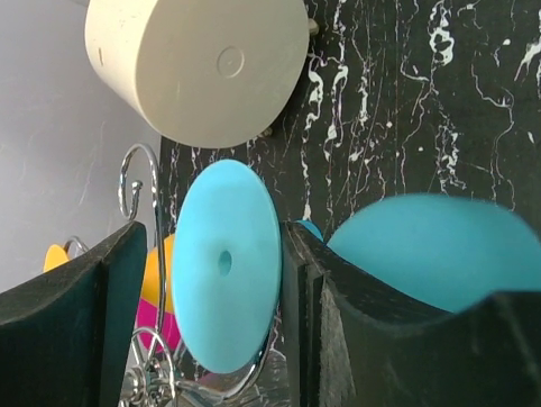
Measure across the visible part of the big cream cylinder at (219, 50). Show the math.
True size ≈ 27.7 cm
Endpoints: (87, 15), (298, 72)
Size in pixels = √((298 − 87)² + (72 − 15)²) = 219 px
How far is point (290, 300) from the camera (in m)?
0.124
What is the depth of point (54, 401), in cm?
7.0
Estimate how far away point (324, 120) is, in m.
0.568
